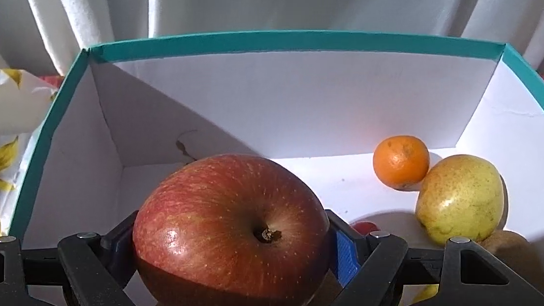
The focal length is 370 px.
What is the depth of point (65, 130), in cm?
17.0
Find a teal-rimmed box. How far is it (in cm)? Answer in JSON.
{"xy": [295, 39], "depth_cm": 20.2}
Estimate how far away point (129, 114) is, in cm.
23.4
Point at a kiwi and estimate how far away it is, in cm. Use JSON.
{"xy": [519, 255], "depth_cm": 16.6}
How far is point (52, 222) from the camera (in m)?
0.147
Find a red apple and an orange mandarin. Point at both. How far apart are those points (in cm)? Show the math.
Red apple: at (231, 231), depth ~ 10.0 cm
Orange mandarin: at (400, 162), depth ~ 22.9 cm
Difference in the image plane ~ 11.5 cm
Depth difference = 22.9 - 10.0 = 12.9 cm
Straight-line distance = sqrt(difference in the image plane**2 + depth difference**2) = sqrt(11.5**2 + 12.9**2) = 17.3 cm
